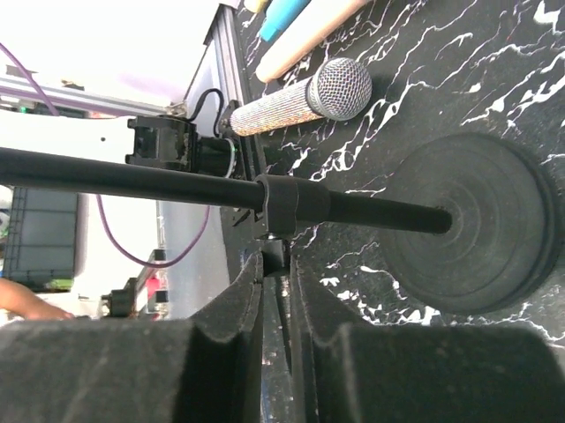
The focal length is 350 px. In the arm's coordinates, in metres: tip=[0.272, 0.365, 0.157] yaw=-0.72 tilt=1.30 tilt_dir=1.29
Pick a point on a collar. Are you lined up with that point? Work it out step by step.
Collar: pixel (287, 204)
Where the gripper would land if lowered straight down: (458, 268)
Offset right in the picture ≈ 0.008 m, after correcting for the viewing angle (in raw pixels, the point is left of the landing spot)
Offset up in the picture ≈ 0.023 m
Picture right, in the arm's axes = (cos(yaw), sin(yaw)) = (cos(-0.72), sin(-0.72)) = (0.752, -0.659)
Picture up, in the arm's axes = (-sin(yaw), cos(yaw)) = (0.659, 0.752)
Move = offset right × picture right + offset up × picture up = 0.008 × (0.752, -0.659) + 0.023 × (0.659, 0.752) = (0.021, 0.012) m
Goal = tip + move = (0.272, 0.365) + (0.021, 0.012) = (0.293, 0.377) m
Distance to move = √(0.021² + 0.012²) = 0.024 m
Lined up (within 0.02 m)? 0.024 ≥ 0.02, so no
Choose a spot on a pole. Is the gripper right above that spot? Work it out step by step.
Pole: pixel (132, 181)
Where the gripper would land if lowered straight down: (458, 268)
Offset right in the picture ≈ -0.001 m
Offset up in the picture ≈ 0.026 m
Picture right, in the arm's axes = (cos(yaw), sin(yaw)) = (cos(-0.72), sin(-0.72)) = (0.752, -0.659)
Picture up, in the arm's axes = (-sin(yaw), cos(yaw)) = (0.659, 0.752)
Move = offset right × picture right + offset up × picture up = -0.001 × (0.752, -0.659) + 0.026 × (0.659, 0.752) = (0.016, 0.020) m
Goal = tip + move = (0.272, 0.365) + (0.016, 0.020) = (0.288, 0.385) m
Distance to move = √(0.016² + 0.020²) = 0.026 m
Lined up (within 0.02 m)? 0.026 ≥ 0.02, so no
